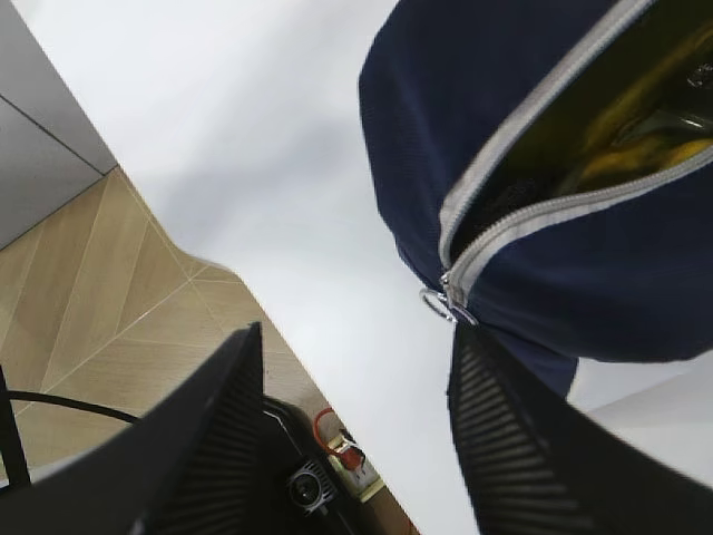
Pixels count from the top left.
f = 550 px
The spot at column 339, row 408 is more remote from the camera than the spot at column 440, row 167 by 16.3 cm.
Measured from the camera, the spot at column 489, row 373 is 9.4 cm away.
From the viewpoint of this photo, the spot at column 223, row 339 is 118.8 cm away.
